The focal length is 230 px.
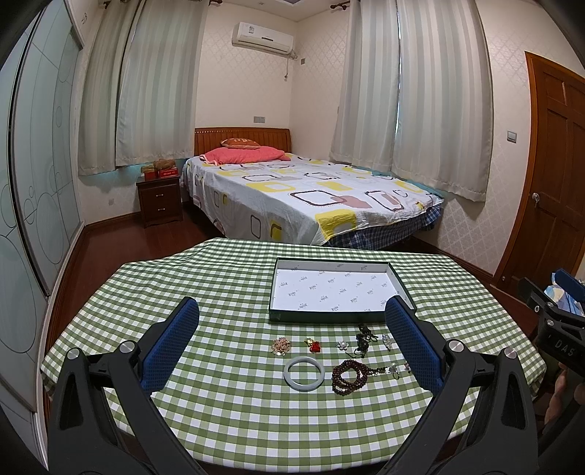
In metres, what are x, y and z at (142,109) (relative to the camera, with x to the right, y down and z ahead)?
(-1.537, -1.287, 1.639)

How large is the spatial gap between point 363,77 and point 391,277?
6.857 ft

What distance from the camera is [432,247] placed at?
1.764m

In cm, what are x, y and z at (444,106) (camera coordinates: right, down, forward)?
(121.4, -103.2, 127.6)

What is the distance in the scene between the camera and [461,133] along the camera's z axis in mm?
1263

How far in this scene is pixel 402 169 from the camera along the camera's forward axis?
5.941 feet

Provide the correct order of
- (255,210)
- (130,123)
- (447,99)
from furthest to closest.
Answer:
(130,123) → (447,99) → (255,210)

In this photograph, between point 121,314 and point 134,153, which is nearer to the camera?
point 121,314

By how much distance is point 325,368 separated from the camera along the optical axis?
33.9 cm

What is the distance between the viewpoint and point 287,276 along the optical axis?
0.588 m

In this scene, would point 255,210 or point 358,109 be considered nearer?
point 255,210

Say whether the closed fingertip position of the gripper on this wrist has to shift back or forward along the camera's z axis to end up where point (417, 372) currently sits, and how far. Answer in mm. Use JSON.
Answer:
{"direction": "back", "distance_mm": 61}

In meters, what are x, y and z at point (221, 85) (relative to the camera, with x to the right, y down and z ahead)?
(-0.859, -1.804, 2.165)

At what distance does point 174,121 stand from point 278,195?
1822 mm

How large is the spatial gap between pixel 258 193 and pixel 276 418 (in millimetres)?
973

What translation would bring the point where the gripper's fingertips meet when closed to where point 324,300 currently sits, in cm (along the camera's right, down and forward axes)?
(7.3, 11.7, 37.9)

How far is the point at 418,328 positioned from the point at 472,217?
77.09 inches

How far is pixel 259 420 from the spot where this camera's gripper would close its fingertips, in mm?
262

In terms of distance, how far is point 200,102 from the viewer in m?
2.108

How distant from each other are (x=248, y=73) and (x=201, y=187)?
1.736 meters

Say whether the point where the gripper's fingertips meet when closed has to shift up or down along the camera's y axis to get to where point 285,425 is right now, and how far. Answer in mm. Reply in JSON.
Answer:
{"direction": "down", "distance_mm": 238}

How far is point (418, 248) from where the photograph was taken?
1.830 m

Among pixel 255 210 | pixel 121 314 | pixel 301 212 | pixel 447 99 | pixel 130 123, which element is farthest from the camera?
pixel 130 123

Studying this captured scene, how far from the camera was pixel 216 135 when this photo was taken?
2347 mm

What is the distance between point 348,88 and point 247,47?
1.455 m

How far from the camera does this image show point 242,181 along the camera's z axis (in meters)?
1.321

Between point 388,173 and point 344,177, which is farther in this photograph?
point 388,173
